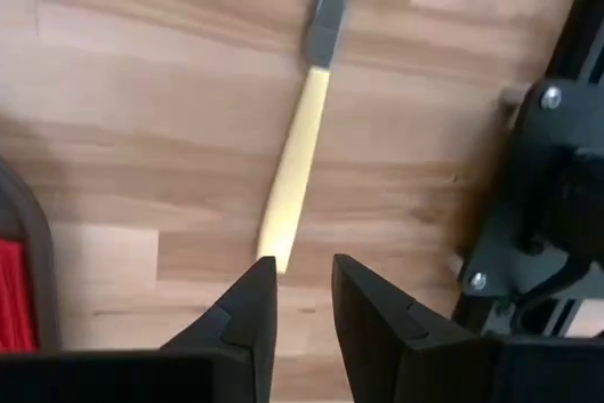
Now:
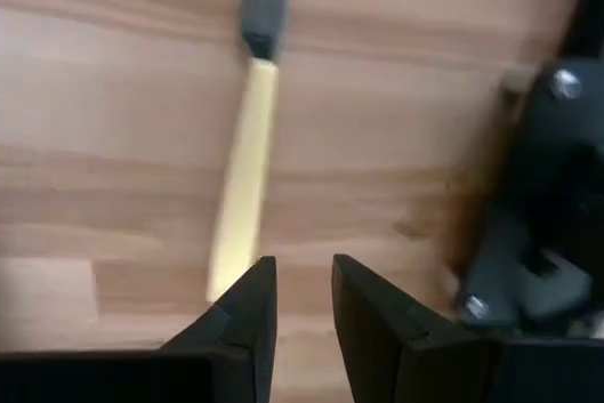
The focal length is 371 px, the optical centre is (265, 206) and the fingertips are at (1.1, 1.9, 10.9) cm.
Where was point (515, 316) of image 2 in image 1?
[508, 292]
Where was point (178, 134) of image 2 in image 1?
[244, 125]
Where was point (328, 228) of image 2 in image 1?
[357, 211]
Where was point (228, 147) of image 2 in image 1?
[284, 141]
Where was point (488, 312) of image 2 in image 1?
[486, 285]
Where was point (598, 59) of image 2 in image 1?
[576, 80]
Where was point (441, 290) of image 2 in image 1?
[447, 269]
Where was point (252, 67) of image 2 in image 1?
[310, 74]
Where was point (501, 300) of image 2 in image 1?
[497, 279]
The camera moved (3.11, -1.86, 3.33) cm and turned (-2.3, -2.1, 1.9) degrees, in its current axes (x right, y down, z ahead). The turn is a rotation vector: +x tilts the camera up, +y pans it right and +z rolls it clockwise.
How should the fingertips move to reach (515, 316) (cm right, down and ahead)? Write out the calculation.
In image 1: (508, 292)
Lens distortion: small
Corrected for the turn = (508, 292) rotated by (2.3, 2.1, -1.9) degrees = (528, 270)
Disparity in y = 270 - 316 = -46 px
Pixels from centre = 270 - 206 = 64 px
Depth = (focal length * move down - pixels from centre * move ahead) / disparity = (371 * (-1.86) - 64 * 3.33) / (-46) = (-690.06 - 213.12) / (-46) = -903.18 / (-46) = 19.6 cm
Right of the camera ~ 13.4 cm
Down from the camera ~ 5.9 cm
Offset = (right, down, depth) - fingertips = (13.4, 5.9, 19.6) - (1.1, 1.9, 10.9) = (12.3, 4.0, 8.7) cm
Would the fingertips close on that exact spot? no
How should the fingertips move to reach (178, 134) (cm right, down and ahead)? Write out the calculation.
In image 1: (244, 125)
Lens distortion: small
Corrected for the turn = (244, 125) rotated by (2.3, 2.1, -1.9) degrees = (255, 110)
Disparity in x = 255 - 178 = 77 px
Pixels from centre = 255 - 265 = -10 px
Depth = (focal length * move right - pixels from centre * move ahead) / disparity = (371 * 3.11 - (-10) * 3.33) / 77 = (1153.81 - (-33.3)) / 77 = 1187.11 / 77 = 15.4 cm
Right of the camera = (x - centre x) * depth / focal length = (178 - 265) * 15.4 / 371 = -3.6 cm
Down from the camera = (y - centre y) * depth / focal length = (134 - 206) * 15.4 / 371 = -3.0 cm
Offset = (right, down, depth) - fingertips = (-3.6, -3.0, 15.4) - (1.1, 1.9, 10.9) = (-4.7, -4.9, 4.5) cm
Would the fingertips close on that exact spot? no
